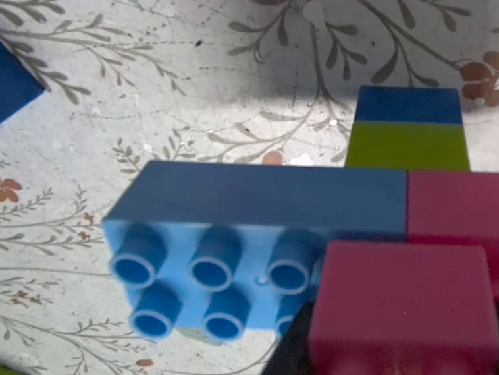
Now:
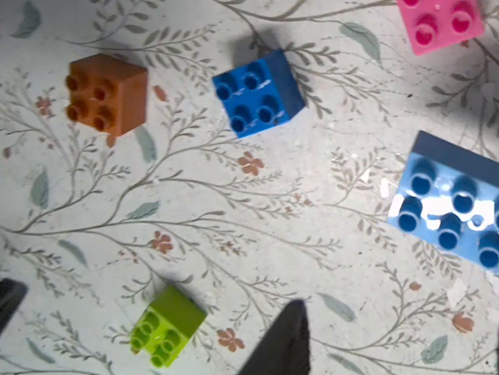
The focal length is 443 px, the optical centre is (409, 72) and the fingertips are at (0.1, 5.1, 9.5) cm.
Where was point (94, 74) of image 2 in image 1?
out of view
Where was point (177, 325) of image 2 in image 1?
out of view
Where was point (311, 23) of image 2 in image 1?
out of view
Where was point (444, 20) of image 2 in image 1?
out of view
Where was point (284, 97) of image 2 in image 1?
out of view
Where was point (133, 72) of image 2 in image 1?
out of view
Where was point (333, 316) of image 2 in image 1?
[197, 343]
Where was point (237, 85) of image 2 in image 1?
out of view
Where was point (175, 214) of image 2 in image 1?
out of view
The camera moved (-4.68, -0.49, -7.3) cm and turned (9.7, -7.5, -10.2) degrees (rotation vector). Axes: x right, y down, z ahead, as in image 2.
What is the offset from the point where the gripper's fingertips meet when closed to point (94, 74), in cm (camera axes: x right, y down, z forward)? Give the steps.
Same point in image 1: out of view, so can't triangulate
Depth by eye ≈ 22.8 cm
Right of the camera = (x - centre x) × depth / focal length = (94 - 409) × 22.8 / 443 = -16.2 cm
Down from the camera = (y - centre y) × depth / focal length = (74 - 72) × 22.8 / 443 = 0.1 cm
Offset = (right, down, depth) - fingertips = (-16.2, 0.1, 22.8) - (0.1, 5.1, 9.5) = (-16.3, -5.0, 13.3) cm
Would closing now pinch that exact spot? no
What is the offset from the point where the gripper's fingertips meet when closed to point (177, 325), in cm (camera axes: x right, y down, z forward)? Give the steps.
Same point in image 1: out of view, so can't triangulate
Depth by eye ≈ 26.7 cm
Right of the camera ≈ -14.0 cm
Down from the camera ≈ 14.3 cm
Offset = (right, down, depth) - fingertips = (-14.0, 14.3, 26.7) - (0.1, 5.1, 9.5) = (-14.1, 9.2, 17.2) cm
Would closing now pinch that exact spot? no
